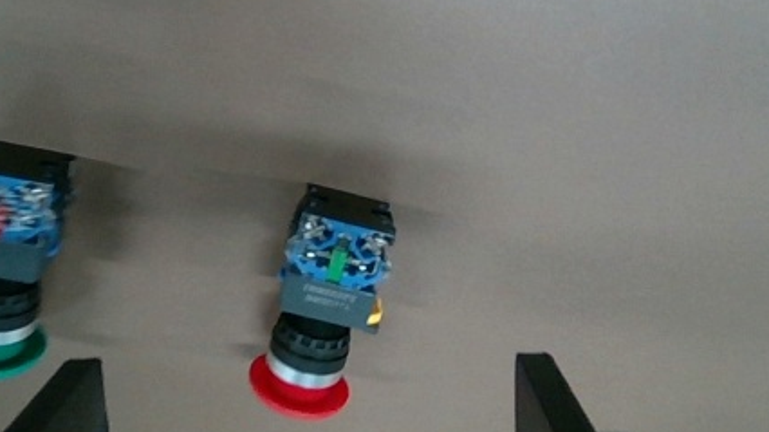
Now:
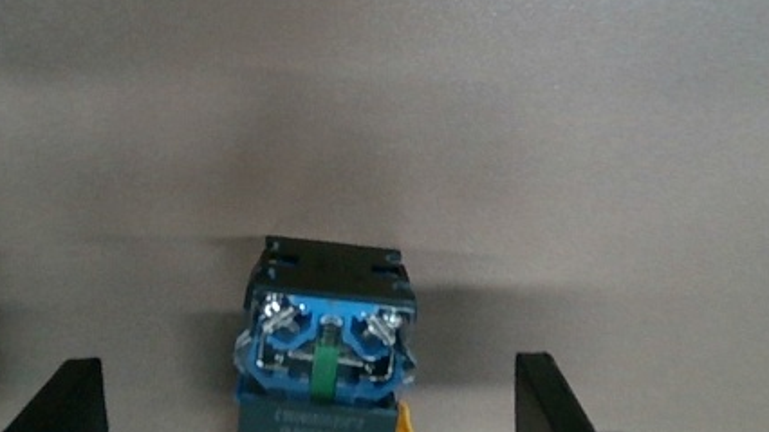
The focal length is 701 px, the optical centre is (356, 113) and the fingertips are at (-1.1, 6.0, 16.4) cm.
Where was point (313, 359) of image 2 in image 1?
[331, 257]
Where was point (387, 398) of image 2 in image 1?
[371, 286]
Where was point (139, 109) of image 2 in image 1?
[240, 94]
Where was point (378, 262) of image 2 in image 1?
[375, 208]
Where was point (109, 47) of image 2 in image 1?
[221, 41]
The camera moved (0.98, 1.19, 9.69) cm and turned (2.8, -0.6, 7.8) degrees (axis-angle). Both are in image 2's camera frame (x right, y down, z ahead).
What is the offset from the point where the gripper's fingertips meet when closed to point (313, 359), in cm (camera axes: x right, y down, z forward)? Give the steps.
In image 1: (331, 257)
Lens distortion: small
With the camera's turn undone = (331, 257) rotated by (-2.8, 0.6, -7.8) degrees = (360, 295)
Disparity in y = 295 - 359 = -64 px
Pixels from centre = 295 - 113 = 182 px
Depth = (focal length * move down - pixels from centre * move ahead) / disparity = (701 * 1.19 - 182 * 9.69) / (-64) = (834.19 - 1763.58) / (-64) = -929.39 / (-64) = 14.5 cm
Right of the camera = (x - centre x) * depth / focal length = (313 - 356) * 14.5 / 701 = -0.9 cm
Down from the camera = (y - centre y) * depth / focal length = (359 - 113) * 14.5 / 701 = 5.1 cm
From the fingertips = (right, down, depth) - fingertips = (-0.9, 5.1, 14.5) - (-1.1, 6.0, 16.4) = (0.2, -0.9, -1.9) cm
Would closing now pinch that exact spot? maybe
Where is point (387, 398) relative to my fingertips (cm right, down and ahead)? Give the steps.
In image 1: (371, 286)
Lens distortion: small
With the camera's turn undone = (371, 286) rotated by (-2.8, 0.6, -7.8) degrees = (405, 319)
Disparity in y = 319 - 398 = -79 px
Pixels from centre = 319 - 113 = 206 px
Depth = (focal length * move down - pixels from centre * move ahead) / disparity = (701 * 1.19 - 206 * 9.69) / (-79) = (834.19 - 1996.14) / (-79) = -1161.95 / (-79) = 14.7 cm
Right of the camera = (x - centre x) * depth / focal length = (387 - 356) * 14.7 / 701 = 0.7 cm
Down from the camera = (y - centre y) * depth / focal length = (398 - 113) * 14.7 / 701 = 6.0 cm
From the fingertips = (right, down, depth) - fingertips = (0.7, 6.0, 14.7) - (-1.1, 6.0, 16.4) = (1.8, 0.0, -1.7) cm
Would closing now pinch that exact spot? yes
